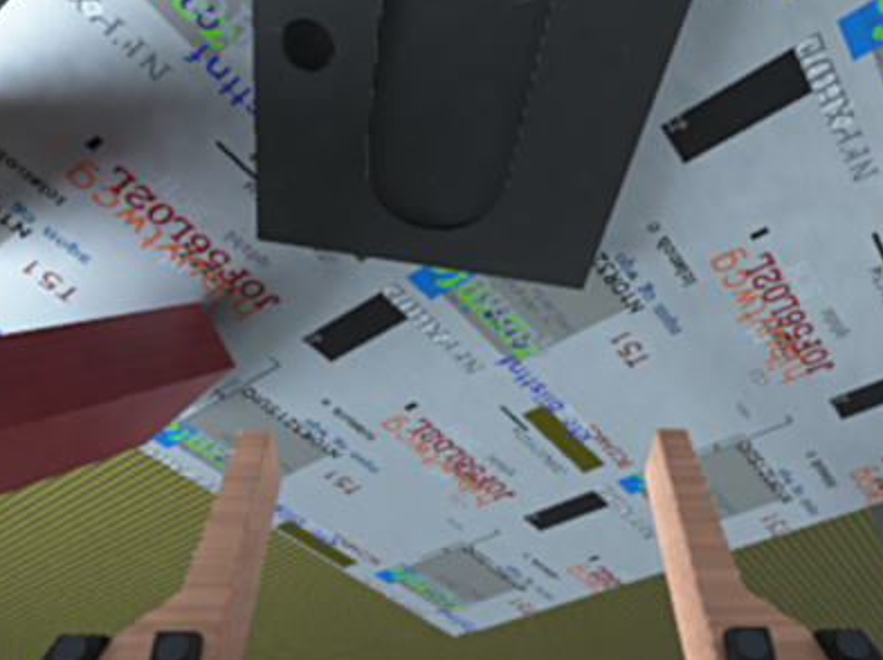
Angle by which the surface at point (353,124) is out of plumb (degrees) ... 90
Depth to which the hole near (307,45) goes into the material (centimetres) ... 0.7
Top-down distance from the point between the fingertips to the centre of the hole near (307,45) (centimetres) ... 6.0
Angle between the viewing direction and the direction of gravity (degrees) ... 43
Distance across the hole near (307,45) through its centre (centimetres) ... 1.7
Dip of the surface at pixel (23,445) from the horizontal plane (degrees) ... 49
